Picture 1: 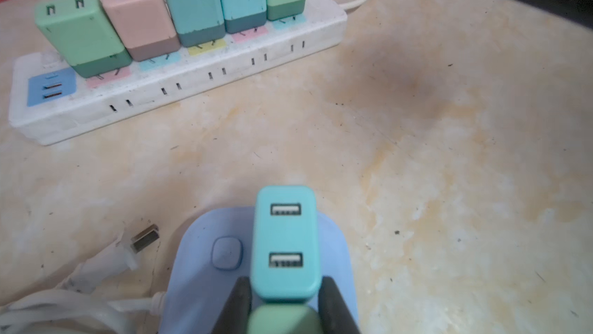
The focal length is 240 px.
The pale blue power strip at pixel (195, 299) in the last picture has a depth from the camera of 4.7in.
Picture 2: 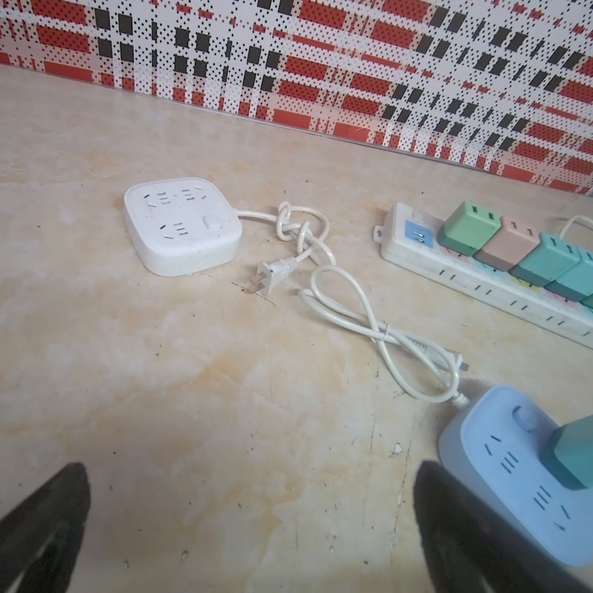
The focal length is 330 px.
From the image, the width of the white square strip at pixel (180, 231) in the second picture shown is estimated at 4.1in.
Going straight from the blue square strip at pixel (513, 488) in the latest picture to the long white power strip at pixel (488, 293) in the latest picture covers 8.3in.
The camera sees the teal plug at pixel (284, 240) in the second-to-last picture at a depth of 3.4in.
